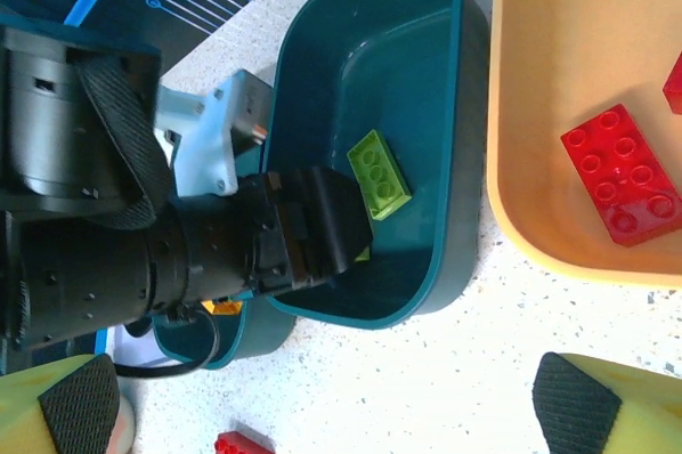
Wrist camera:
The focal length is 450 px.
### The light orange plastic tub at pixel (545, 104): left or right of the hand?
Looks like right.

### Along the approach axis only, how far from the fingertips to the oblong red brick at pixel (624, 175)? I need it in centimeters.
About 13.3 centimeters, forward only.

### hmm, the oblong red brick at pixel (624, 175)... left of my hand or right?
Right!

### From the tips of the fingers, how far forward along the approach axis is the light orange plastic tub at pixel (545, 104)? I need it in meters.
I'd say 0.185 meters.

